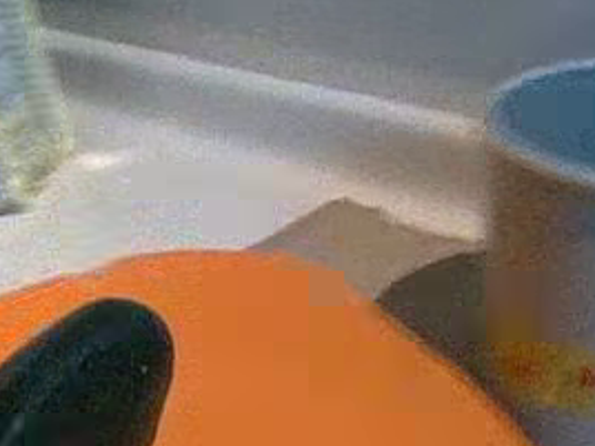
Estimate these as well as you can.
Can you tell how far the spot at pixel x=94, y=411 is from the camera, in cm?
8.4 centimetres
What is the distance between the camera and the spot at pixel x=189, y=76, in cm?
39.5 centimetres
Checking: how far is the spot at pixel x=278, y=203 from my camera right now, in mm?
349 millimetres
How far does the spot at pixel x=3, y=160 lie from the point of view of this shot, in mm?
359 millimetres
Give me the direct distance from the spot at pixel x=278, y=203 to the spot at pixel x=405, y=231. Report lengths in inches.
2.2 inches
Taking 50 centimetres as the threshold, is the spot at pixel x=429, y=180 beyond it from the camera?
No
